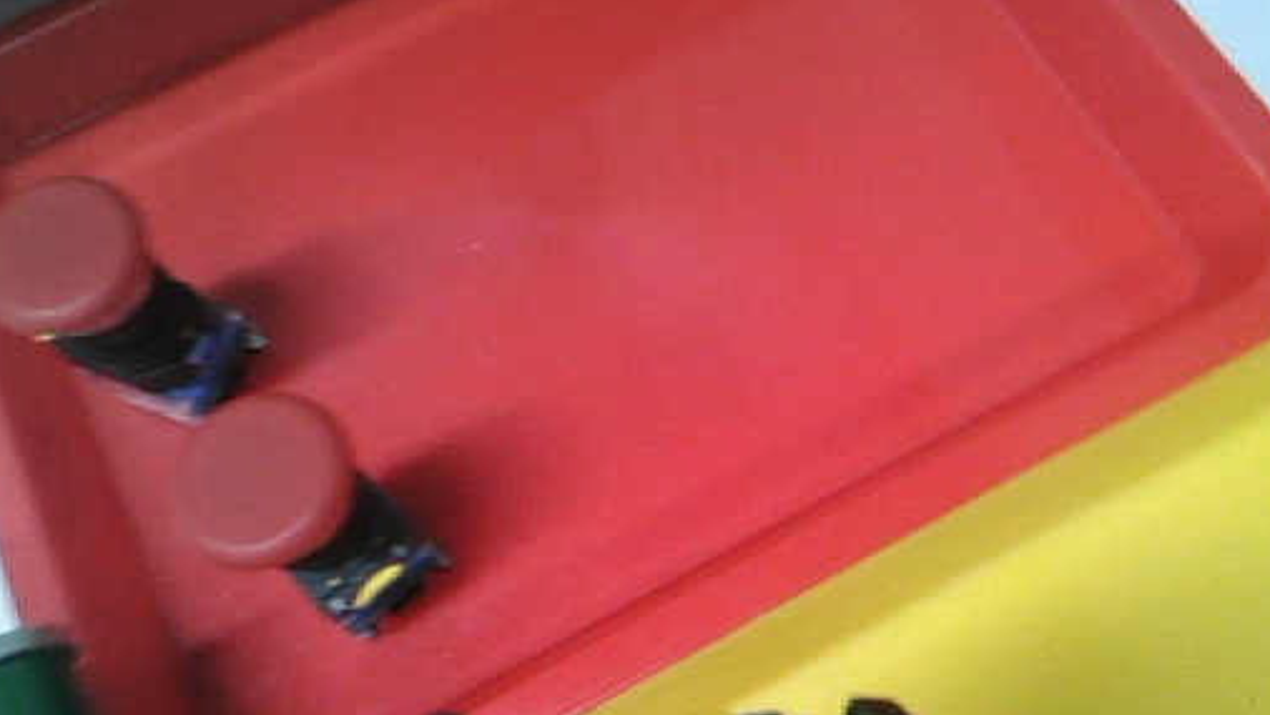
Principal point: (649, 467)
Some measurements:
<question>With axes x right, y down, z forward, give the vector in metres that goes from the camera to the red button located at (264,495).</question>
<answer>-0.078, 0.006, 0.252</answer>
